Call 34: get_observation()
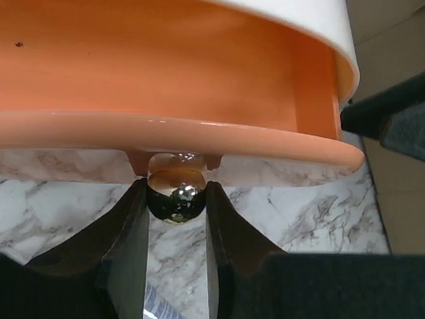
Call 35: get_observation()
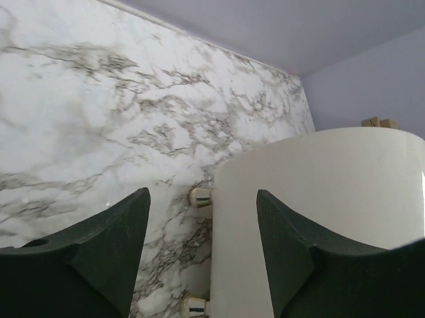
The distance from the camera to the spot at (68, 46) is 255 millimetres.
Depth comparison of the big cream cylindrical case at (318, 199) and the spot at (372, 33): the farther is the spot at (372, 33).
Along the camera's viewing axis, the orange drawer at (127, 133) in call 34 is 91 millimetres out.
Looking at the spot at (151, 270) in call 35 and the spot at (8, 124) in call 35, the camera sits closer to the spot at (8, 124) in call 35.
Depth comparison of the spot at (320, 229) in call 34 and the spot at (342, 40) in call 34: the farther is the spot at (320, 229) in call 34.
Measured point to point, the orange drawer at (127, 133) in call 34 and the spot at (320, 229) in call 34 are 407 millimetres apart.
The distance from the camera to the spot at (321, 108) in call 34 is 196 millimetres.
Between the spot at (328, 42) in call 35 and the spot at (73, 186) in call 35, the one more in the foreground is the spot at (73, 186) in call 35.
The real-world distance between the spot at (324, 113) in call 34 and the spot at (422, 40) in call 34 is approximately 300 millimetres.
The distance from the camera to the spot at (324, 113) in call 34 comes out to 195 millimetres.
